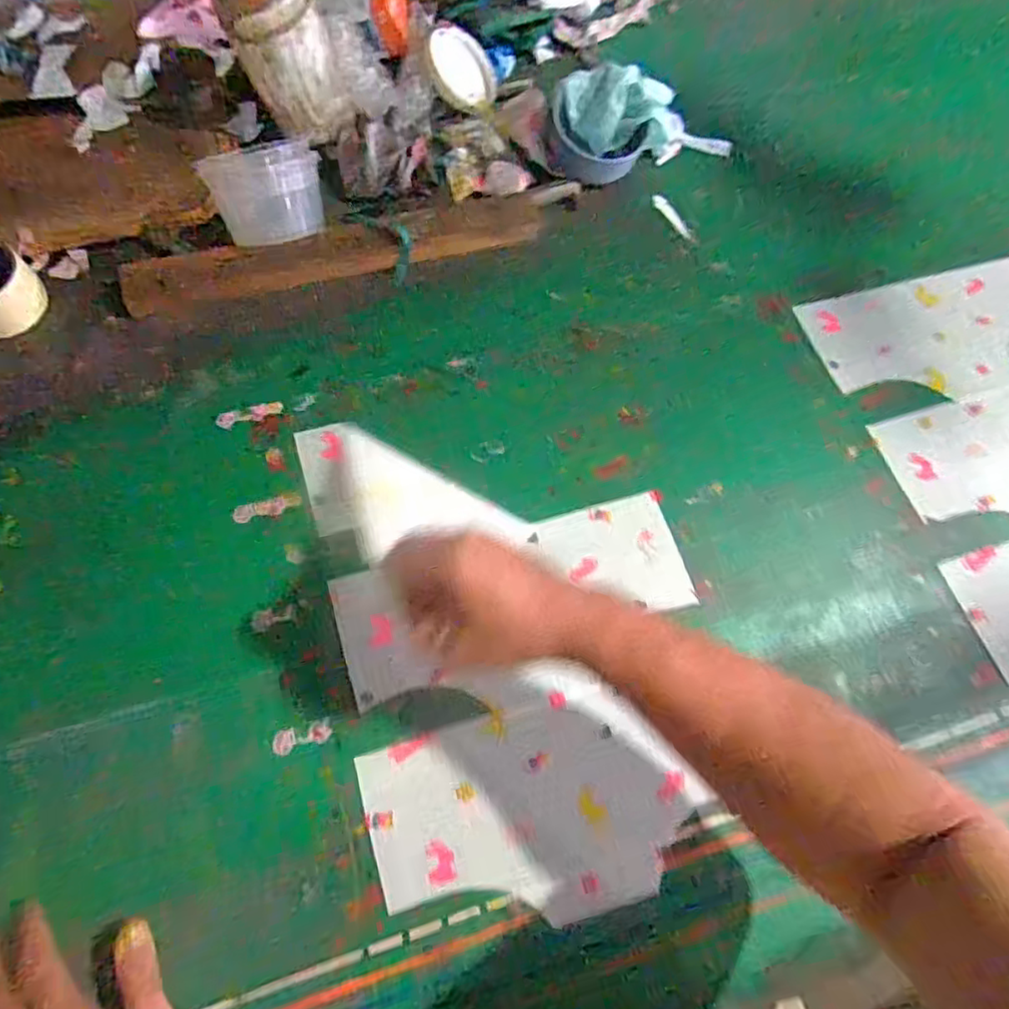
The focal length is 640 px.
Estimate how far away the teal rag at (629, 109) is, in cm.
73.2
